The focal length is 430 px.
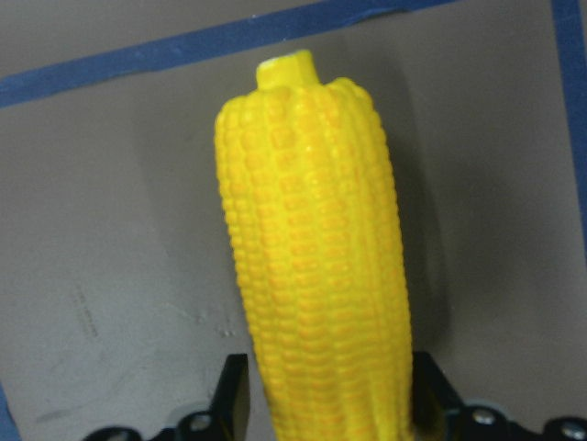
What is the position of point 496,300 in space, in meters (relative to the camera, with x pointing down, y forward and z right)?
(0.030, 0.160, 0.076)

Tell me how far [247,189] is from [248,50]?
0.195 ft

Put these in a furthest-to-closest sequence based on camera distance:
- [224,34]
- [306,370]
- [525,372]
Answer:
[525,372], [224,34], [306,370]

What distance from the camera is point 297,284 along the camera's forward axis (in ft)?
0.362

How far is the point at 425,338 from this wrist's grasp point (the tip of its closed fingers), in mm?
40

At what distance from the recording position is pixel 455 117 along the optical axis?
0.149 m

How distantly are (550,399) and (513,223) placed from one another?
0.242 feet

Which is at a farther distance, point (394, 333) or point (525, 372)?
point (525, 372)

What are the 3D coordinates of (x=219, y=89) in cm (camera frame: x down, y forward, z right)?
(-4.5, 14.5, -2.6)

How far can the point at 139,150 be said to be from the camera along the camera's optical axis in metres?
0.148

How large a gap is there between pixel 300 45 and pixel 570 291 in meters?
0.135

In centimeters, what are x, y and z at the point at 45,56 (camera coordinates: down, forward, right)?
(-5.5, 14.2, -8.3)

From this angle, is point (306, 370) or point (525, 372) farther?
point (525, 372)

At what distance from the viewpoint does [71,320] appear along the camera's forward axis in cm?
15.6

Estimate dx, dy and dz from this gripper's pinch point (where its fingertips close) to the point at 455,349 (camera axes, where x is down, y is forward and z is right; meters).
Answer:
(-0.009, 0.003, 0.049)

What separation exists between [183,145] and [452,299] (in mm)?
113

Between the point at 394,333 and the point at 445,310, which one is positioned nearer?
the point at 394,333

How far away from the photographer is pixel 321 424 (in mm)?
118

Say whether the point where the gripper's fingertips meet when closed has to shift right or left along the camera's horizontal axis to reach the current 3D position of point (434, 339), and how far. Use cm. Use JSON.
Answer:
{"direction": "right", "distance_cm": 4.1}

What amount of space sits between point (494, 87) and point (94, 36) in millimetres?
137

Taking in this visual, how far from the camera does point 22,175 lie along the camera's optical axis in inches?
5.81

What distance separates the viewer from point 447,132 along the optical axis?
150mm

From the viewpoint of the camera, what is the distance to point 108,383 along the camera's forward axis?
6.33 inches

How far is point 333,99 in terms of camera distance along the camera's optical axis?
0.107 meters

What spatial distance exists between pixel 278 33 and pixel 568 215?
123 mm

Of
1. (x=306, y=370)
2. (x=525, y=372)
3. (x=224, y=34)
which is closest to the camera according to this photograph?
(x=306, y=370)

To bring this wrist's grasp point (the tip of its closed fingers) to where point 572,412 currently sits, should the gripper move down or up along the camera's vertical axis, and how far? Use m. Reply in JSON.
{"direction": "down", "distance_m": 0.019}
